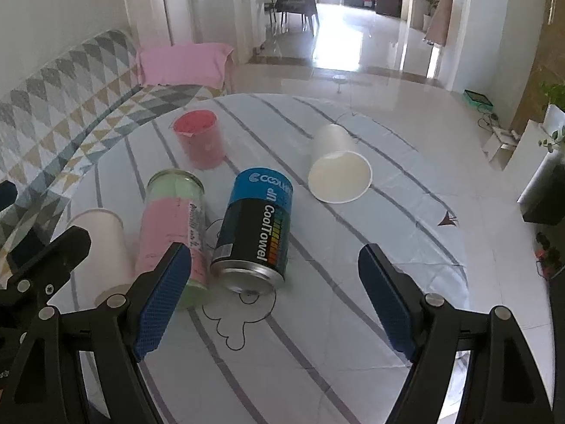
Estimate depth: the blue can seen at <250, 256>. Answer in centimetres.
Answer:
19.7 centimetres
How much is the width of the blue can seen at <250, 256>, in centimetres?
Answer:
5.8 centimetres
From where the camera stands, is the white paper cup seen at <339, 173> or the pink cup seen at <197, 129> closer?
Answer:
the white paper cup
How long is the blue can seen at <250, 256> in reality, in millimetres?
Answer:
119 millimetres
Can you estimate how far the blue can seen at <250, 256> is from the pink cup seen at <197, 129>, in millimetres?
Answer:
202 millimetres
